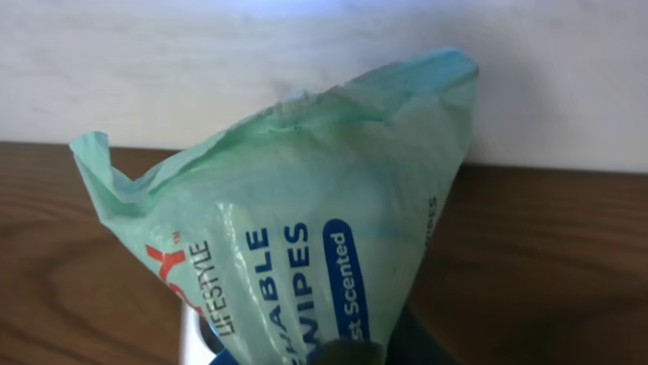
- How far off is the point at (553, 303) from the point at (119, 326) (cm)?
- 25.8 cm.
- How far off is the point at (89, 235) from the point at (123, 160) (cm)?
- 6.2 cm.
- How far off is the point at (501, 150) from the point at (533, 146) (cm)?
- 1.7 cm.
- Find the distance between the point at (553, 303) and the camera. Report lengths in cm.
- 17.9 cm.
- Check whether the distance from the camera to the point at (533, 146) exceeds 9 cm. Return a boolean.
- True
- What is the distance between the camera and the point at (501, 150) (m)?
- 0.206 m.
